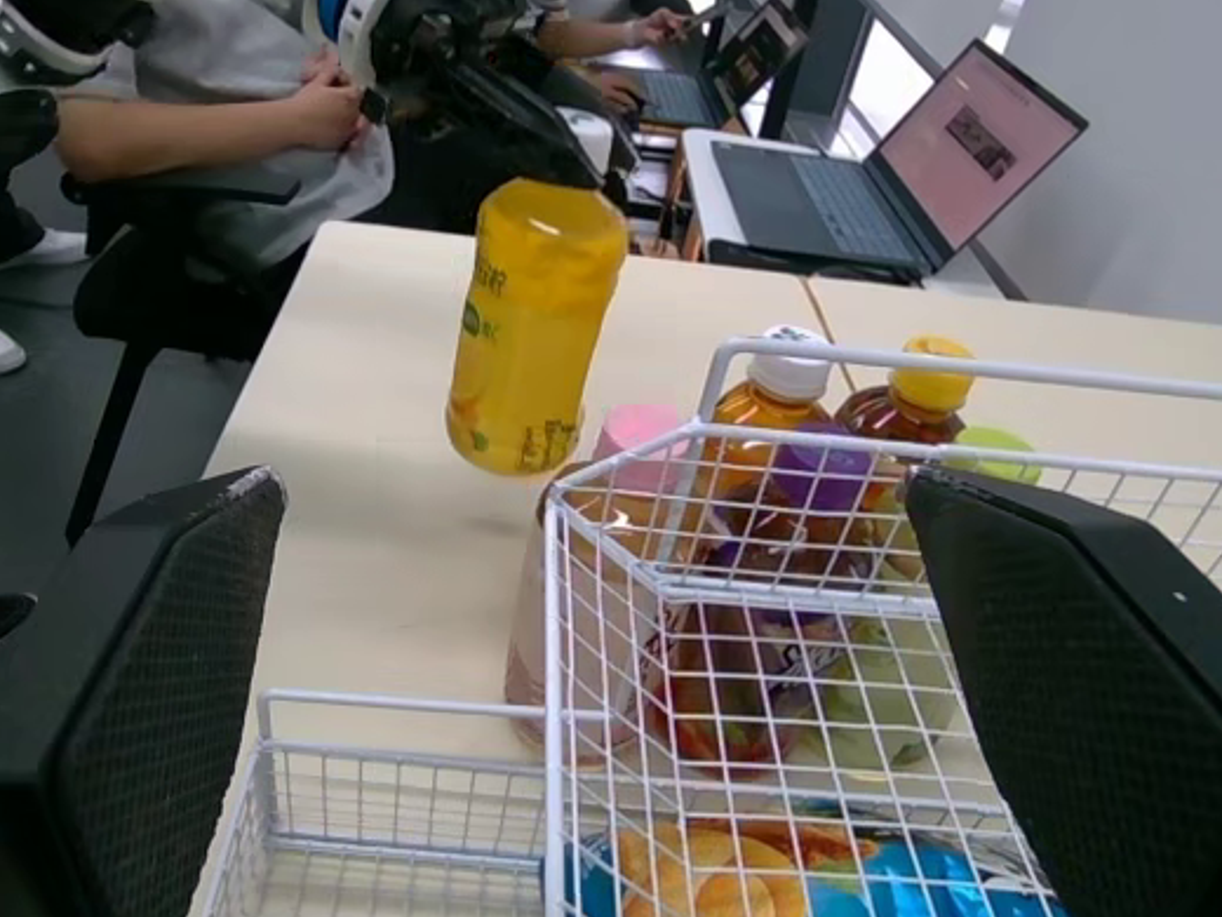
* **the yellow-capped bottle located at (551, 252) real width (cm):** 5.9
